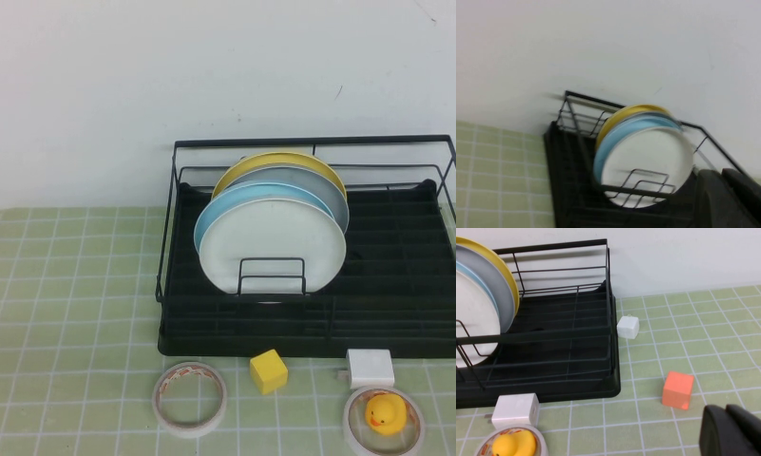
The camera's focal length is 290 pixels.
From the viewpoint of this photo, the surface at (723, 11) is 66.7 cm away.
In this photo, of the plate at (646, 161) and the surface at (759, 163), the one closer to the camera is the plate at (646, 161).
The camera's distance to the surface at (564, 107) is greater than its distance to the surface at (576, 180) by 15.3 cm.
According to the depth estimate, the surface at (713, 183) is 9.6 cm from the camera.
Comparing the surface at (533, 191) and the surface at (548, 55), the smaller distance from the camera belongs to the surface at (533, 191).
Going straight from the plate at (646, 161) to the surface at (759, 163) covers 67.3 cm.
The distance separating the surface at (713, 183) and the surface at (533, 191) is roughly 50.0 cm.
